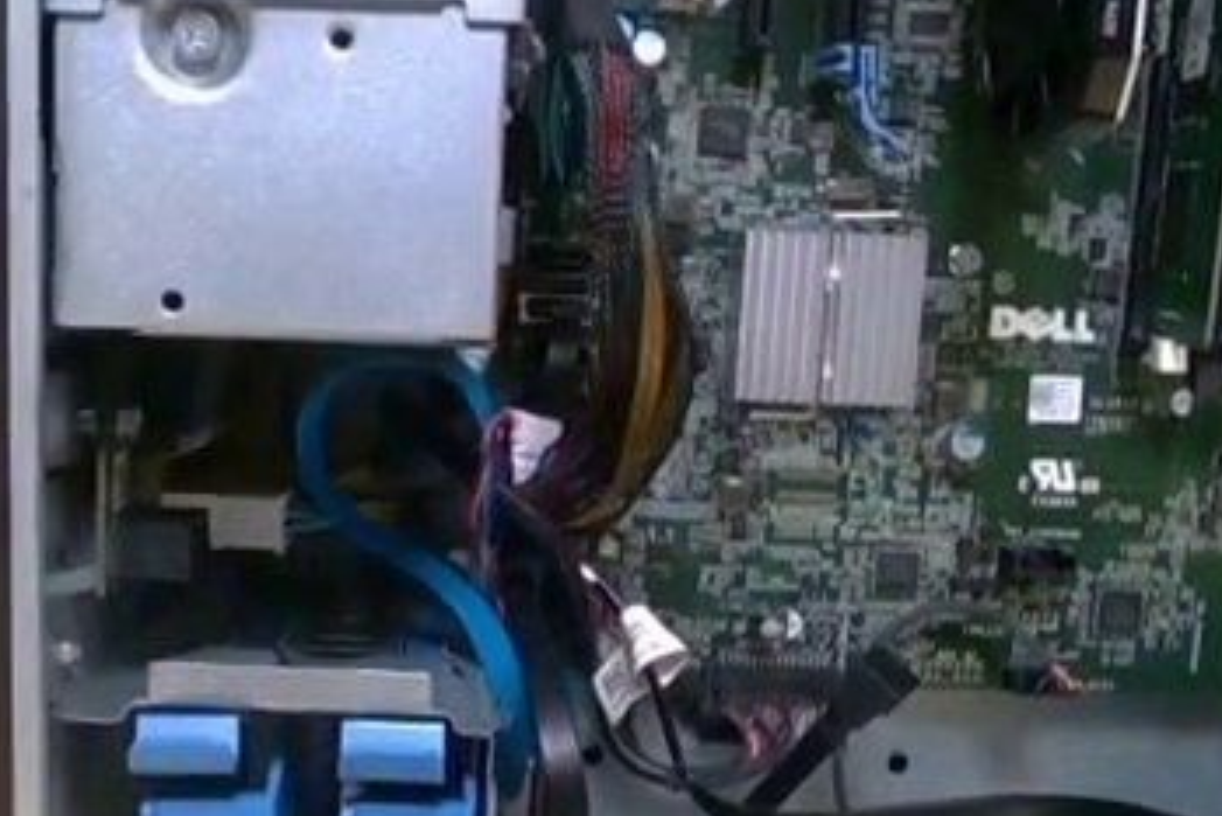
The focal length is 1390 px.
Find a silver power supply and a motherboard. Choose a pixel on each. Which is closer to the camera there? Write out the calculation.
Silver power supply: at (292, 99), depth ≈ 19.0 cm
Motherboard: at (940, 460), depth ≈ 34.1 cm
Depths: 19.0 < 34.1
Closer: silver power supply
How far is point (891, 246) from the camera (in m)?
0.33
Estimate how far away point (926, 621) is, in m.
0.35
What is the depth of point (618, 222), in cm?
25.8
